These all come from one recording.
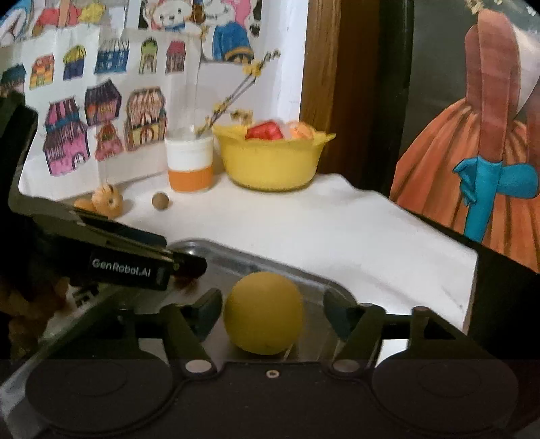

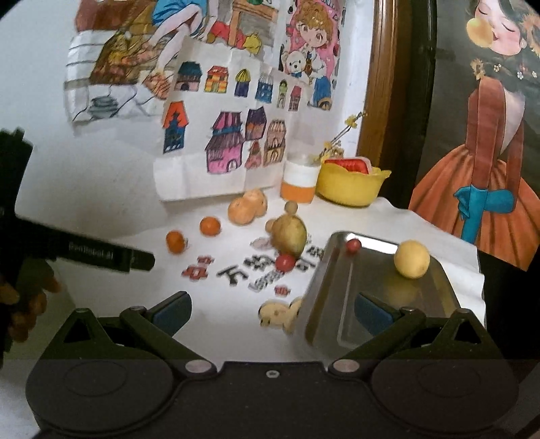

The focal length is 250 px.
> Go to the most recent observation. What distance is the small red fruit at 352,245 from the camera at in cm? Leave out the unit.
39.4
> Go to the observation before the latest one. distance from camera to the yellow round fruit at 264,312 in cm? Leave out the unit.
15.3
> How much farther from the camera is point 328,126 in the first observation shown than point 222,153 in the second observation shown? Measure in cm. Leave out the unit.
6.7
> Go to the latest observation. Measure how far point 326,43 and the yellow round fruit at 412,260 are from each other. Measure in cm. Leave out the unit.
56.8
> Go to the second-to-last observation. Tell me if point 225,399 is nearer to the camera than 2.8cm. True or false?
false
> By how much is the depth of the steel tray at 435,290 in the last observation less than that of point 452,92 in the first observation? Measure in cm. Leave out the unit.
11.4
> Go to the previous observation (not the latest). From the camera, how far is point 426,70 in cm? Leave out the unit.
44.8
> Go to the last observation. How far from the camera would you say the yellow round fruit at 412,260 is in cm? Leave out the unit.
32.3
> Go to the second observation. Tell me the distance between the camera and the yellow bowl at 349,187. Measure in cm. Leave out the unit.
56.5
